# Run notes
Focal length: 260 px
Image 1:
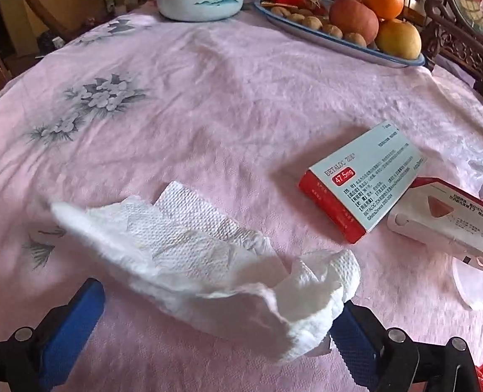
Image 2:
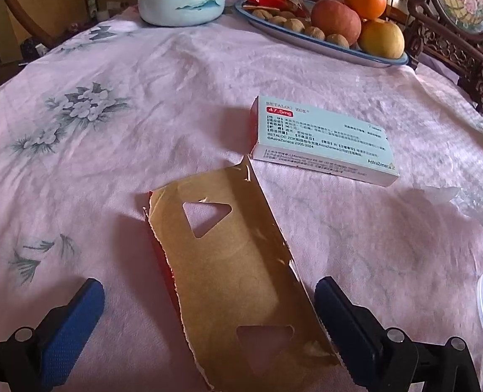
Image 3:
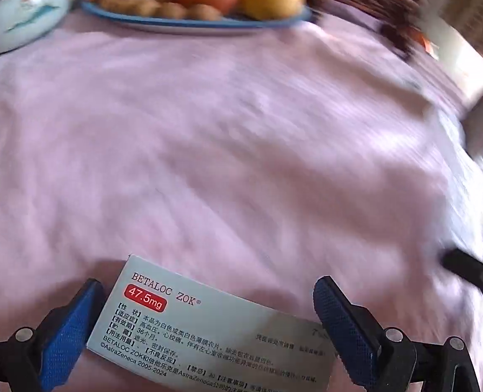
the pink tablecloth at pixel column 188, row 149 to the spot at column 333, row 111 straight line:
13 cm
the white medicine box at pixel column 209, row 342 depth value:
9 cm
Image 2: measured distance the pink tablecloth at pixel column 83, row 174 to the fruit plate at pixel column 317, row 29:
33 cm
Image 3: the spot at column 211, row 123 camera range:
16 cm
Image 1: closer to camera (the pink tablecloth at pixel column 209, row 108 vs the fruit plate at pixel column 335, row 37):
the pink tablecloth
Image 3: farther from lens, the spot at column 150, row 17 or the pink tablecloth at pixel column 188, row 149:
the spot at column 150, row 17
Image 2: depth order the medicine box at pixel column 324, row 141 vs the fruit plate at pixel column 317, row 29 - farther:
the fruit plate
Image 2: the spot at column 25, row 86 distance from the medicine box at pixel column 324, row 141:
28 cm
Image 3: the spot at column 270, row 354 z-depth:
9 cm
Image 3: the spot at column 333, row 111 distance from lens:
19 cm
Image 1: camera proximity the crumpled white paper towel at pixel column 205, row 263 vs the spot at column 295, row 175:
the crumpled white paper towel at pixel column 205, row 263
